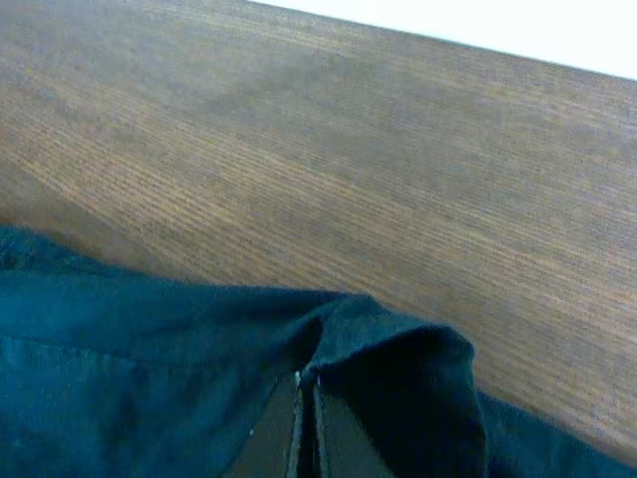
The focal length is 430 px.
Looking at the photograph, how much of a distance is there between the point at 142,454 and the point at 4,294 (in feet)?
0.29

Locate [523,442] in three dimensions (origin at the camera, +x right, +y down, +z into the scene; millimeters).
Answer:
(54, 53, 113)

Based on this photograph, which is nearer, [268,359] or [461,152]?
[268,359]

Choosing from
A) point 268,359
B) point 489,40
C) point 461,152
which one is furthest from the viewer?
point 489,40

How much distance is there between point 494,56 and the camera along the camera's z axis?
0.603 feet

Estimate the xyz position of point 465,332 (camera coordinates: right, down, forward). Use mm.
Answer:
(44, 28, 130)

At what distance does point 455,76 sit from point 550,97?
38mm

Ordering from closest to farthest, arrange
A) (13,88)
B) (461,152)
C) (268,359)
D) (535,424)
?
(535,424) → (268,359) → (461,152) → (13,88)

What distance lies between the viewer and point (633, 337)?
4.75 inches

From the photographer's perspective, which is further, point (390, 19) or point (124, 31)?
point (124, 31)

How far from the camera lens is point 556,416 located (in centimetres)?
11.5

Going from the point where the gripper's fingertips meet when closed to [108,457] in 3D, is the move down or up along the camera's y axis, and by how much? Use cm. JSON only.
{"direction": "down", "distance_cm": 3.4}

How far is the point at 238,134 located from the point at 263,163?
0.074 feet

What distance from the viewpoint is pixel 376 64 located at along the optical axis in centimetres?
19.5

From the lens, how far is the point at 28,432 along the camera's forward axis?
0.14 metres

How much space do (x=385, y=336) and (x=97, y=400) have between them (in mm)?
99

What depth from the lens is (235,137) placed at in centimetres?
18.9

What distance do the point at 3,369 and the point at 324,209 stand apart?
0.13 metres

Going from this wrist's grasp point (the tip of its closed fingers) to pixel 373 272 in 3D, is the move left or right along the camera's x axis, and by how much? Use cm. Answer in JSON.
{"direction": "right", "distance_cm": 2.1}

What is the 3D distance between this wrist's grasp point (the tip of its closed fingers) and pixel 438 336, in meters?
0.05

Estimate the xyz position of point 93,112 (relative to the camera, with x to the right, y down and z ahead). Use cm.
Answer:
(-11.6, -6.5, 21.8)

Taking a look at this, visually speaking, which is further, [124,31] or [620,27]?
[124,31]

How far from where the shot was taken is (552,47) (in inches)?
6.85

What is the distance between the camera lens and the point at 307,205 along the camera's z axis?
164mm

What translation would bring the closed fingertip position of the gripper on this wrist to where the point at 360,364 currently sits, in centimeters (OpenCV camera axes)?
(1.5, 0.2, 3.0)

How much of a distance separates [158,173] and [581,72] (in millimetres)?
179

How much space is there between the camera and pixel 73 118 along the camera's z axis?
0.715ft
